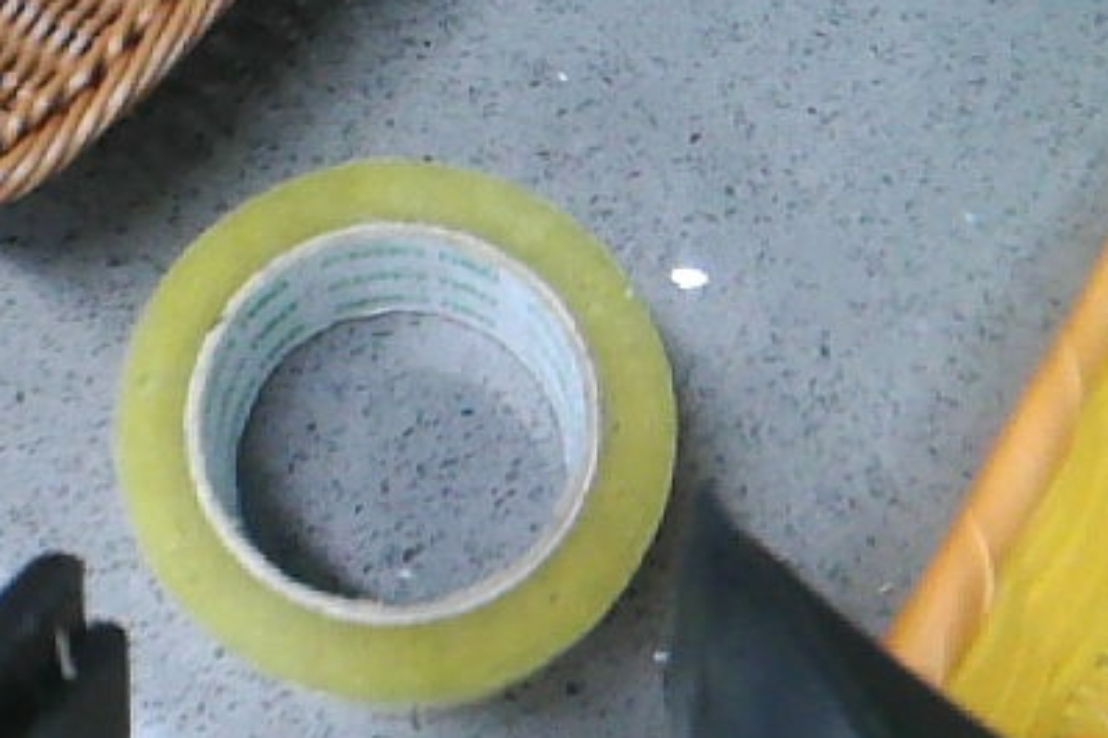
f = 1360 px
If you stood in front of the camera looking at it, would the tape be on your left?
no
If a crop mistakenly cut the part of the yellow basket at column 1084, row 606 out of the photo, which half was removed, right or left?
right
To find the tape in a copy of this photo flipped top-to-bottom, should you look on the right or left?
left
